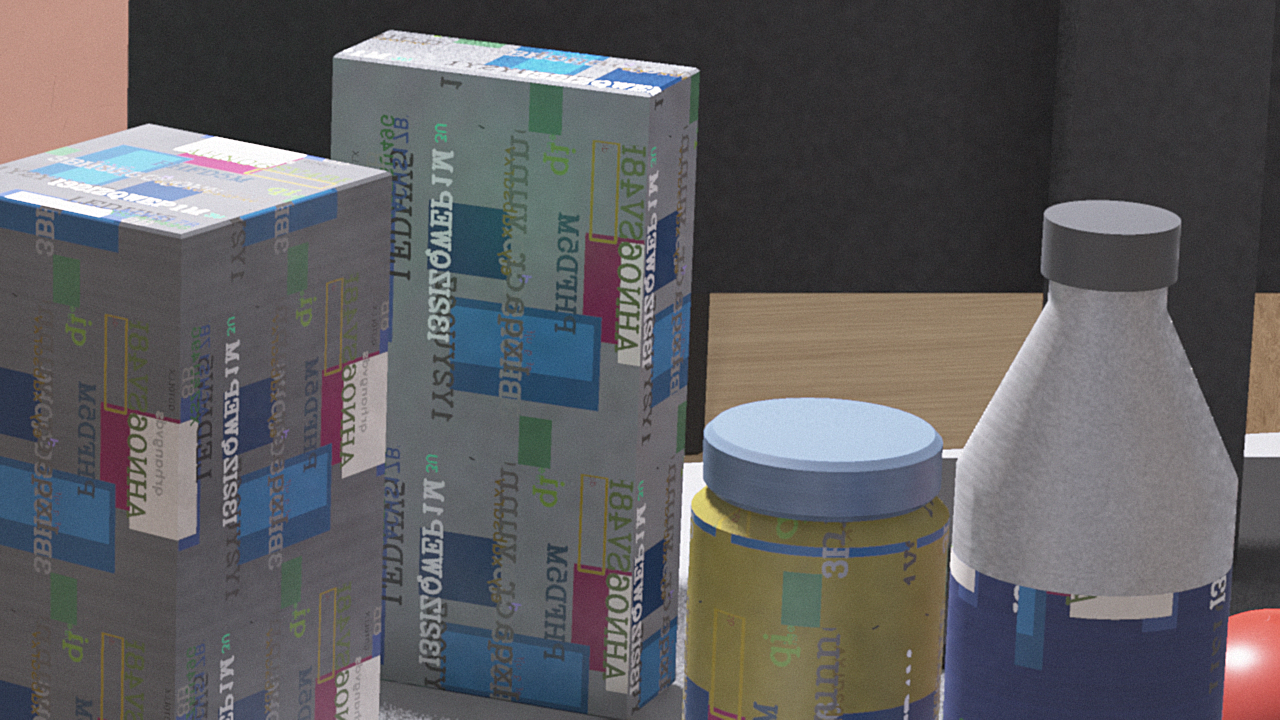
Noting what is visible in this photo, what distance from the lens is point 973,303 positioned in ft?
16.195

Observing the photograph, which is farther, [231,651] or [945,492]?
[945,492]

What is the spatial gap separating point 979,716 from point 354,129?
30.1cm

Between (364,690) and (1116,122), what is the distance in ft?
1.214

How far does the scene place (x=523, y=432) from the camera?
1447 millimetres

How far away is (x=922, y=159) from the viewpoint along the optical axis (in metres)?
1.550

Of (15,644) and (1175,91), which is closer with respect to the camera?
(15,644)

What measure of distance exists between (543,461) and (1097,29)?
204 millimetres

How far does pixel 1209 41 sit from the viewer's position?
152.4cm

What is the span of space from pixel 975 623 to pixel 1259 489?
1.446 ft

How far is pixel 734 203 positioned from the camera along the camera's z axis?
1546 millimetres

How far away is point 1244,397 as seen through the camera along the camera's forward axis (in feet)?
5.097

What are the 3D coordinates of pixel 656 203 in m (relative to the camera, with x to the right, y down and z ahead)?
(0.004, -0.040, 1.425)

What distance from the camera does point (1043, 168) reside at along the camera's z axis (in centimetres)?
155.5

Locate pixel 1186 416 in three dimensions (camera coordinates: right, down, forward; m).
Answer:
(0.120, 0.012, 1.210)

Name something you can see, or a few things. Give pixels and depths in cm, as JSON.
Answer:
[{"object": "box", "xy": [530, 363], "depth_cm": 144.1}]

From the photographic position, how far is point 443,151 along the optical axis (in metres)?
1.436
